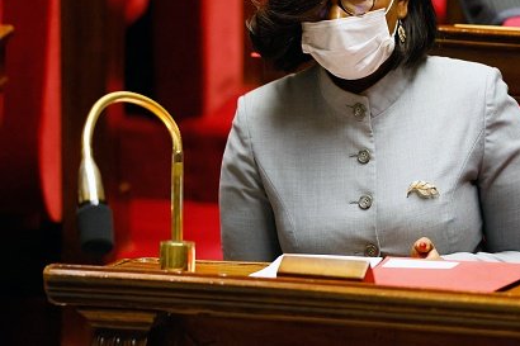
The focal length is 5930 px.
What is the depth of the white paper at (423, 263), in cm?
892.4
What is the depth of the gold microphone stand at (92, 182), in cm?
885.4
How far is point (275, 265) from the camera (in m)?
8.934
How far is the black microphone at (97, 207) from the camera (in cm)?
863.5
